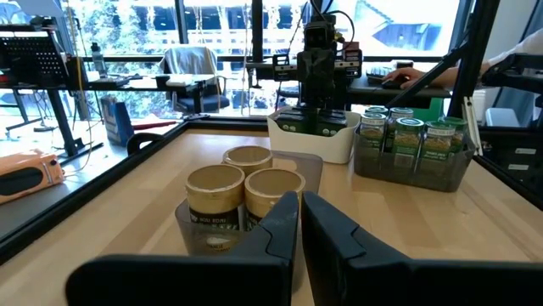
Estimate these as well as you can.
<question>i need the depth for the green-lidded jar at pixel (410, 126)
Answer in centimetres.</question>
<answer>Close to 46.0 centimetres.</answer>
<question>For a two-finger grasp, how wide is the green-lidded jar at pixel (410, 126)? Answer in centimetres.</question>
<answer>About 4.0 centimetres, judging by the image.</answer>
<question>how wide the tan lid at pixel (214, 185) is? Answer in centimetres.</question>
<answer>My estimate is 5.2 centimetres.</answer>
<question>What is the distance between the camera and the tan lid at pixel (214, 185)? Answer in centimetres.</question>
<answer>Maybe 27.7 centimetres.</answer>
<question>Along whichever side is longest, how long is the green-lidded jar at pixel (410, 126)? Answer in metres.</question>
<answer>Maybe 0.084 metres.</answer>
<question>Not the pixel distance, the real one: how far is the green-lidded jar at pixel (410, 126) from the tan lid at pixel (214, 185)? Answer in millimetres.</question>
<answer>Estimated: 352 millimetres.</answer>
